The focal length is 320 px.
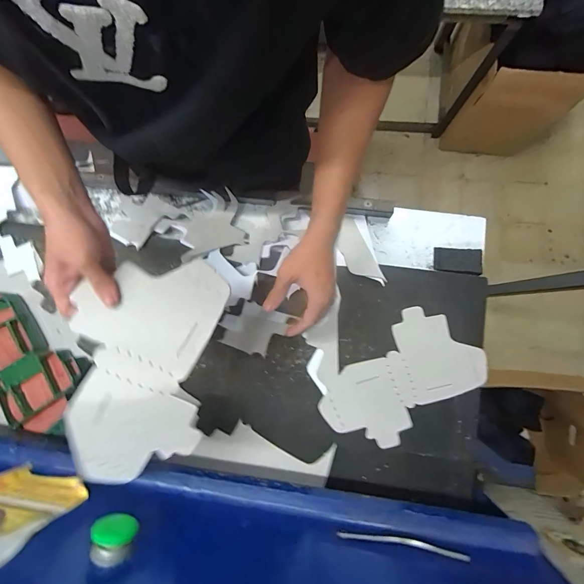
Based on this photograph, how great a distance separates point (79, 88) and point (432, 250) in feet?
1.870

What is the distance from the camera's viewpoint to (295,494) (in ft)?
1.387

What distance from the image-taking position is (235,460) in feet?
1.797

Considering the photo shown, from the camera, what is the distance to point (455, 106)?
1.438 metres

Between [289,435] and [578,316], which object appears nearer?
[289,435]

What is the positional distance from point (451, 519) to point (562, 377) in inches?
50.75

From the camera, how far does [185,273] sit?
1.284 ft

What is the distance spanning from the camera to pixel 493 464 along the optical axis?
0.578 metres

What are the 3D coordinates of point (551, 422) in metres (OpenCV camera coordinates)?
(1.098, 0.553, 1.347)

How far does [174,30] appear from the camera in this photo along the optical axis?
0.226 m

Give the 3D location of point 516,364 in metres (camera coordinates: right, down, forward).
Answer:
(1.140, 0.369, 1.621)

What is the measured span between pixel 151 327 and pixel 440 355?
1.532 feet

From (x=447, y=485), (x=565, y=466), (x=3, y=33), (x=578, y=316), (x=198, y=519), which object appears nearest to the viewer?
(x=3, y=33)

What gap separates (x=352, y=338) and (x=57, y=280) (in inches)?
17.23

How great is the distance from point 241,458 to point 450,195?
166.0cm

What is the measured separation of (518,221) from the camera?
5.772ft

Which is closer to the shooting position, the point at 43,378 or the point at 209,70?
the point at 209,70

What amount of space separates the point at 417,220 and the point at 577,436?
4.450 ft

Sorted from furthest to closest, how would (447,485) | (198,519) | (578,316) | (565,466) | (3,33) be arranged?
(578,316), (565,466), (447,485), (198,519), (3,33)

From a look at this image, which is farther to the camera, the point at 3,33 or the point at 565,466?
the point at 565,466

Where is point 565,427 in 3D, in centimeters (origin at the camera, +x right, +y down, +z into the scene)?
(113.7, 56.5, 132.6)

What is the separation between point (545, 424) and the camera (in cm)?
135.6

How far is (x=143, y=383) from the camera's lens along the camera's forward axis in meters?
0.368
